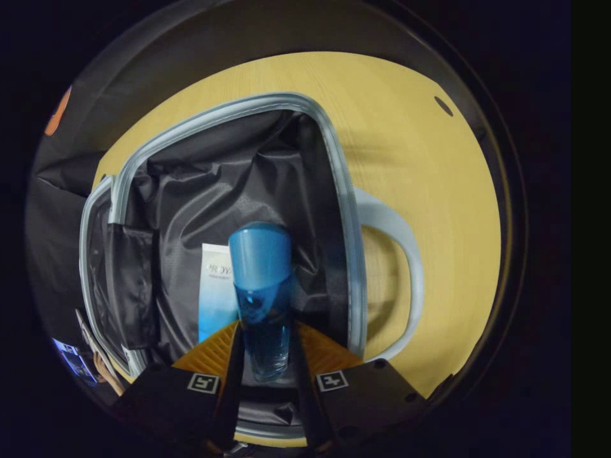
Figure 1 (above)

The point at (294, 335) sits 10.9 cm from the camera.
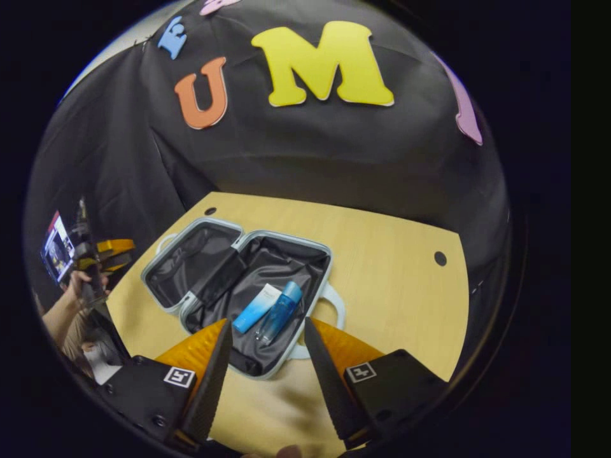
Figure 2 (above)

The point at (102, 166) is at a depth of 50.9 cm.
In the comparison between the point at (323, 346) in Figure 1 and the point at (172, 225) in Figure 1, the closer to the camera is the point at (323, 346) in Figure 1.
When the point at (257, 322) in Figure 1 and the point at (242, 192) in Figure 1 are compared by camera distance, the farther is the point at (242, 192) in Figure 1.
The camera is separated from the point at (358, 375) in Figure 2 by 6.7 cm.
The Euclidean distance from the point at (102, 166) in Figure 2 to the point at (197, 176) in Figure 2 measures 44.8 cm.
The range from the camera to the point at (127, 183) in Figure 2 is 60.3 cm.
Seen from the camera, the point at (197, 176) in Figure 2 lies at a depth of 68.7 cm.
